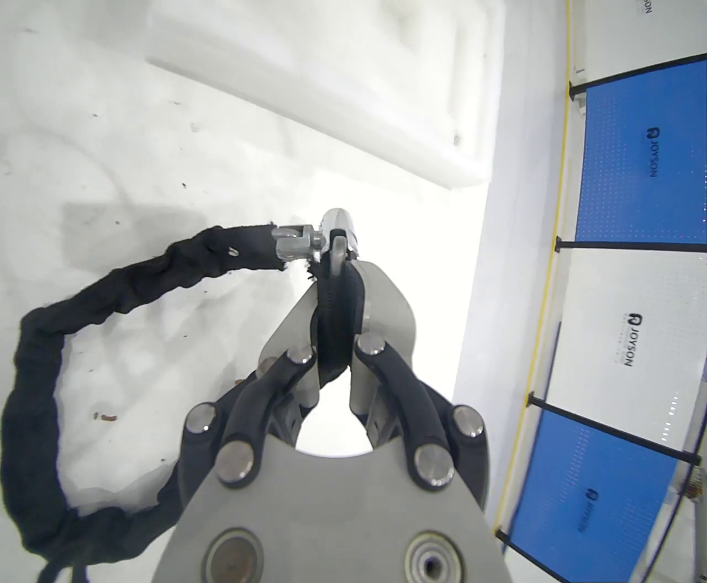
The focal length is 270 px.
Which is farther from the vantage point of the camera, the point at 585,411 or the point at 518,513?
the point at 518,513

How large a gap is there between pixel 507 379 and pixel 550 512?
1357 mm

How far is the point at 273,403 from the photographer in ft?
0.235

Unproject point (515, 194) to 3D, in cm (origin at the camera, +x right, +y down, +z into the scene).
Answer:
(113.0, -57.3, 167.5)

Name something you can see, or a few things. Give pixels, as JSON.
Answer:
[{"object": "black-sleeved chain", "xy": [166, 259]}]

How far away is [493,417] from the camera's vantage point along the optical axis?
74.08 inches

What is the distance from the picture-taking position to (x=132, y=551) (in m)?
0.155

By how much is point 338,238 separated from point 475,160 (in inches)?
9.02

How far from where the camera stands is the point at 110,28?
0.126 meters

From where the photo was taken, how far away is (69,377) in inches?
5.51

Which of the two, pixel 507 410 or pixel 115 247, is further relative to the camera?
pixel 507 410

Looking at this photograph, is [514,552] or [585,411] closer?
[585,411]

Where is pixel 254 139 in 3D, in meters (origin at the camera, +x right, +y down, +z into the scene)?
(-0.061, -0.097, 0.179)

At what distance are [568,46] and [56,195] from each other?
11.413 ft

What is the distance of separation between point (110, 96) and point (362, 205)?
0.181m

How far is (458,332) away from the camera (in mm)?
362

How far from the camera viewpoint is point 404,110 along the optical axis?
0.671 feet

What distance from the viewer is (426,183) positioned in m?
0.286
